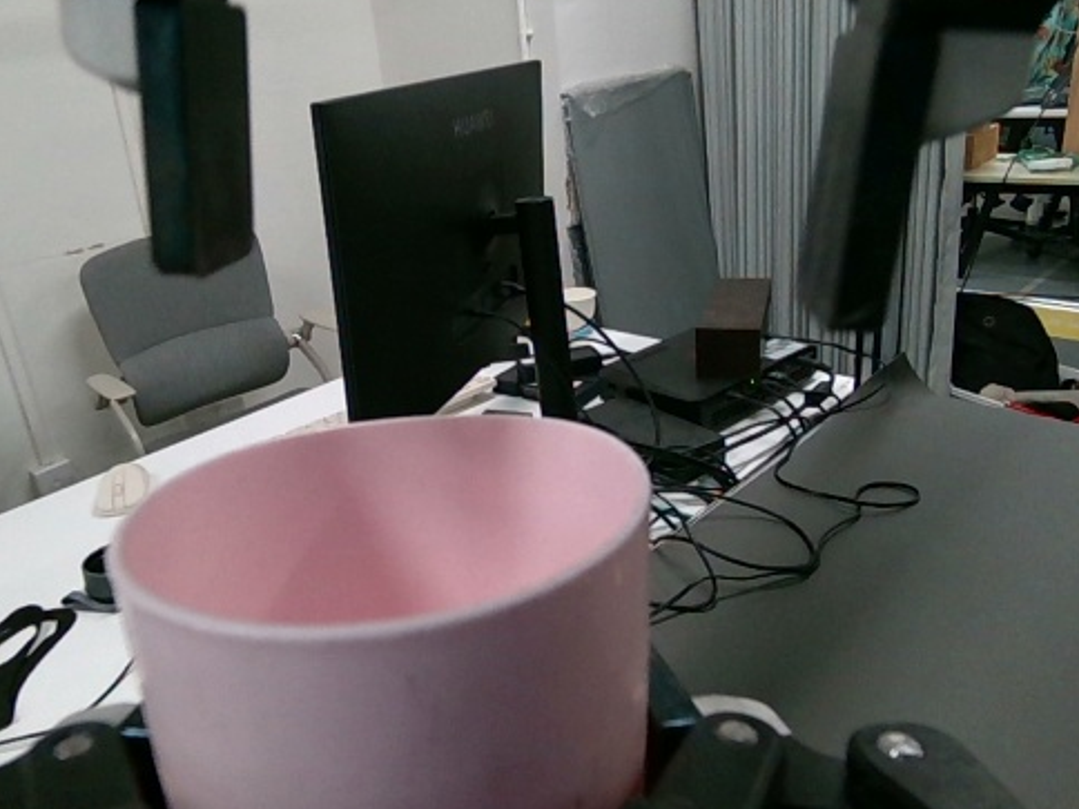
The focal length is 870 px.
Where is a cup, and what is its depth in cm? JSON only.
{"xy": [389, 669], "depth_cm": 8.6}
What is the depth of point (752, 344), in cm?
108.4
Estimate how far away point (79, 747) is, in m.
0.11
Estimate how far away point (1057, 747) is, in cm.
57.8
